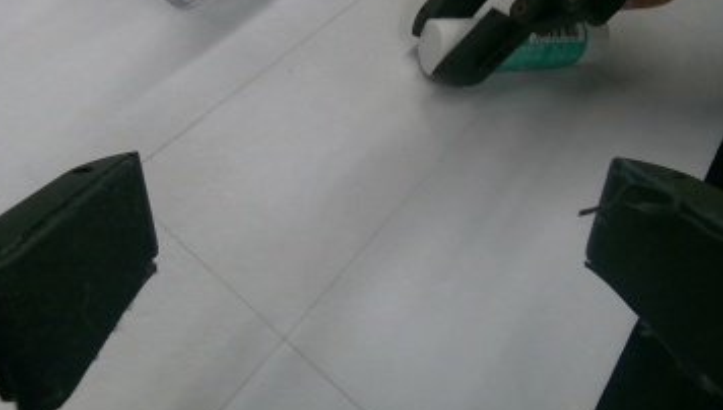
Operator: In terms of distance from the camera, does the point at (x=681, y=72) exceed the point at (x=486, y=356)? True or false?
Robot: true
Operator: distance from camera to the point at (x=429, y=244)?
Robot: approximately 18.9 centimeters
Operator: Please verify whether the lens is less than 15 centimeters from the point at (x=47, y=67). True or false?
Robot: false
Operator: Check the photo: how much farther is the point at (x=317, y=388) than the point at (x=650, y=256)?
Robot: approximately 8.0 centimeters
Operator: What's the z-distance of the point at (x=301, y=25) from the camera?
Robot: approximately 22.7 centimeters
